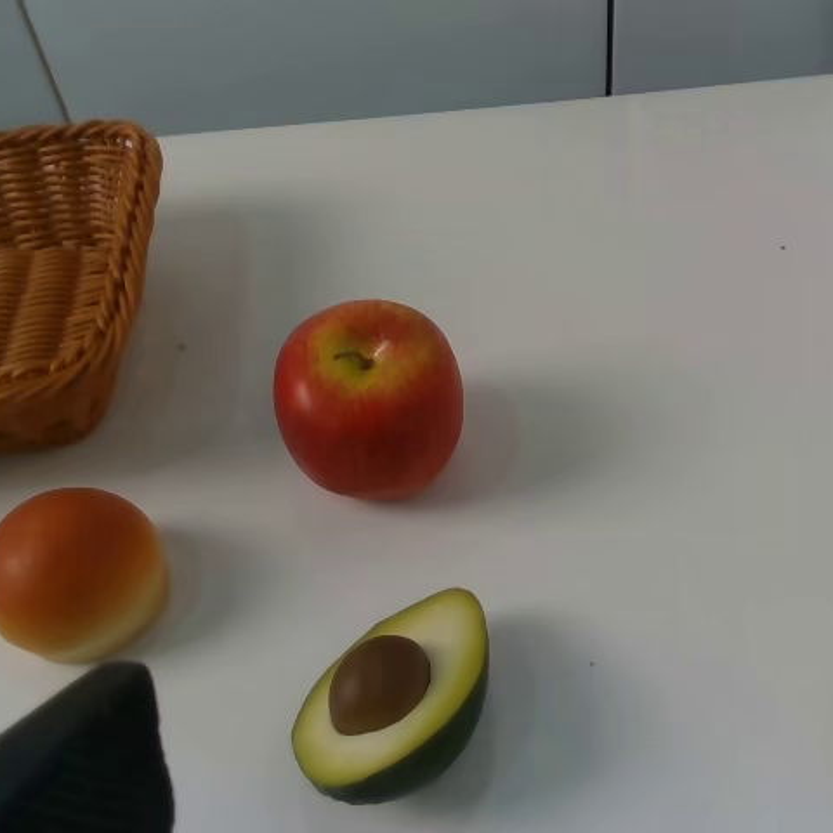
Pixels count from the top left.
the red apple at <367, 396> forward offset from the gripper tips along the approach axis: 28.9 cm.
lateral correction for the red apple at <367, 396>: Left by 6.9 cm.
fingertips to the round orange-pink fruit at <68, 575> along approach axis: 23.8 cm.
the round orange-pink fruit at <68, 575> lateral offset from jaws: Left by 17.3 cm.
